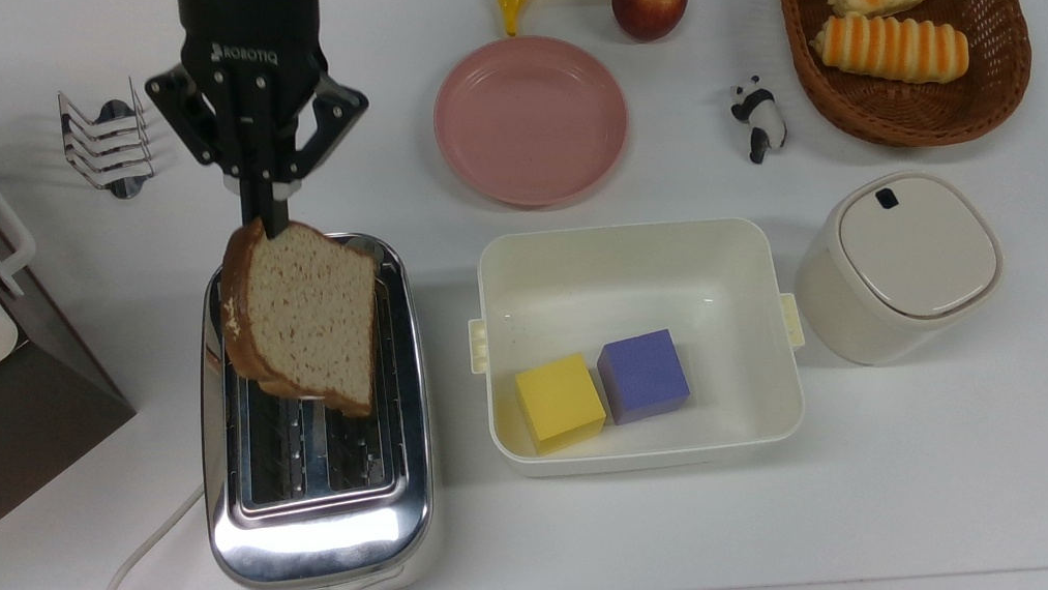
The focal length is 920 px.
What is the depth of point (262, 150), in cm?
53.5
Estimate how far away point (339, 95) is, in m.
0.518
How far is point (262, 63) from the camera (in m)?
0.514
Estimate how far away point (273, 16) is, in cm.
48.5
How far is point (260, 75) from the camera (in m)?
0.507
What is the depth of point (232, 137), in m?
0.530
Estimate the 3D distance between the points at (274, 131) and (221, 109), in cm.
3.2
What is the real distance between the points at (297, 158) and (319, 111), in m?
0.033
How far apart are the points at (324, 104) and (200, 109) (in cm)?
8.4
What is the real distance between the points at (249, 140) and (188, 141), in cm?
3.5
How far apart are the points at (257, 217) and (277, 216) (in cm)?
1.7
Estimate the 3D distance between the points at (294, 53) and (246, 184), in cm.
9.1
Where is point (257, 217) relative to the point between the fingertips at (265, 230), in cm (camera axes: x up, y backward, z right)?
0.8, 0.6, -0.3
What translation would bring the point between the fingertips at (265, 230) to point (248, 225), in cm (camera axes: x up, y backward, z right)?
0.3, 1.2, -0.7
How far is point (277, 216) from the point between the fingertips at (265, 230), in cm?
2.0
